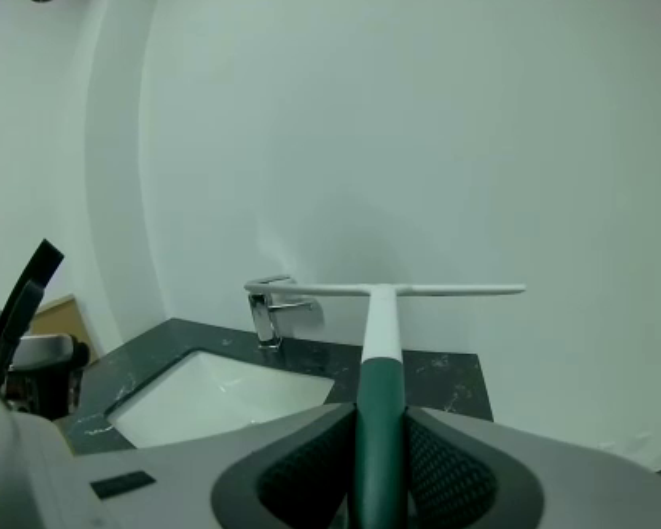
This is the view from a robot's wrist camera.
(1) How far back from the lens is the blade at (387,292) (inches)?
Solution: 6.4in
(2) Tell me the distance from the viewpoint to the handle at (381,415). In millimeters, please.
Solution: 89mm
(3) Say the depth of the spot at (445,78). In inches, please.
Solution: 14.5in
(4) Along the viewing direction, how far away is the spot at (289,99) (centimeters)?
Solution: 50.3cm
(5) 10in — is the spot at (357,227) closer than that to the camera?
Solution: no
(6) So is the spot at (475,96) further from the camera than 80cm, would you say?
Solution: no
